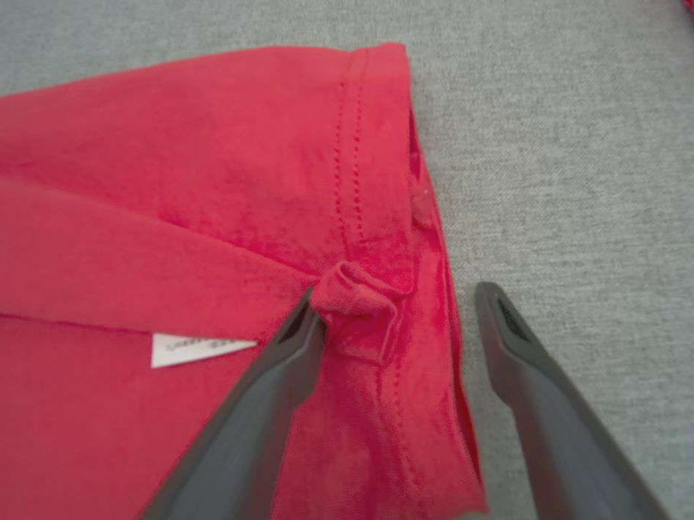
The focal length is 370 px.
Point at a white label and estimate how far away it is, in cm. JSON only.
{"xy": [176, 349], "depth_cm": 9.8}
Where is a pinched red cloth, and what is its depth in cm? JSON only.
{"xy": [146, 198], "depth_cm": 10.6}
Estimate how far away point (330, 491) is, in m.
0.088
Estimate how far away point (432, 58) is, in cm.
12.9
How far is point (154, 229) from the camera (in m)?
0.102
